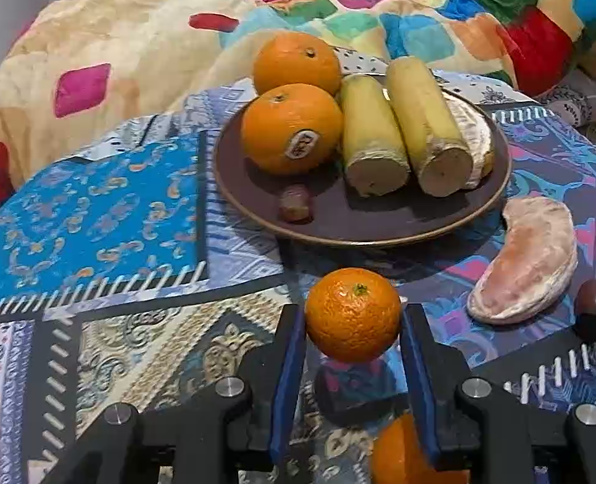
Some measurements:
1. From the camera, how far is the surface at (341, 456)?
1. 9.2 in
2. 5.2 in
2. 5.2 in
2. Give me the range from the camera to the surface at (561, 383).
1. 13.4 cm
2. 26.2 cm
1. 13.4 cm
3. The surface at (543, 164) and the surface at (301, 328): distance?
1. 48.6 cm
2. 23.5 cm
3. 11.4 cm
2. 23.5 cm
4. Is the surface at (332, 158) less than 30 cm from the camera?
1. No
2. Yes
2. Yes
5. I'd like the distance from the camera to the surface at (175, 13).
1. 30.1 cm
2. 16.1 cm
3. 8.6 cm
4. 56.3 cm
4. 56.3 cm
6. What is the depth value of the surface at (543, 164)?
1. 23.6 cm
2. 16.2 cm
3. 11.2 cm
1. 23.6 cm
